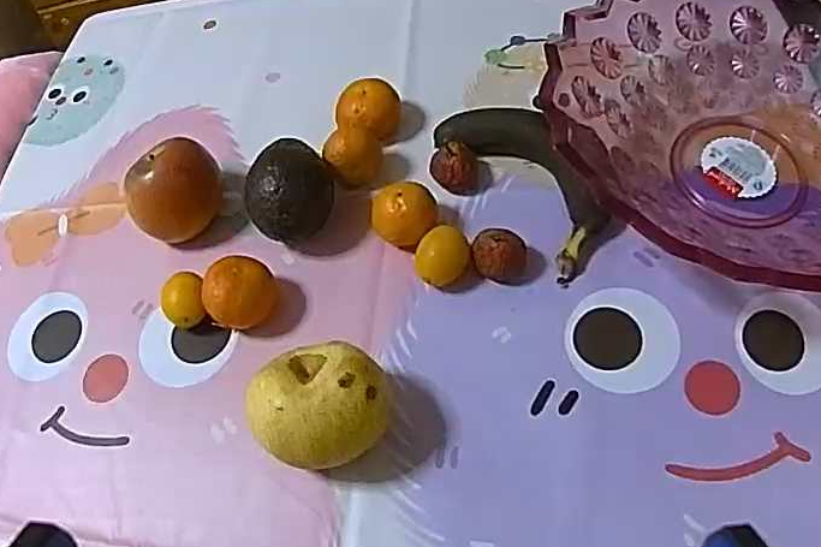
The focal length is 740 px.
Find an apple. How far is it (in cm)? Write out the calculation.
Location: (315, 402)
Edge pixels: (248, 419), (389, 395)
Size in the image = √((389 - 248)² + (419 - 395)²) = 143 px
Actual size ≈ 7.1 cm
Distance = focal length · actual size / size in the image = 740 · 7.1 / 143 = 36.7 cm
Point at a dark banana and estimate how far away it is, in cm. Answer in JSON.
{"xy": [489, 130], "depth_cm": 46.9}
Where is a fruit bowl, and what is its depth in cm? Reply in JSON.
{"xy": [730, 119], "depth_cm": 46.8}
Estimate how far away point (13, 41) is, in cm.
151.6
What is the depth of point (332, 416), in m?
0.350
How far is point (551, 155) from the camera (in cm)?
45.4
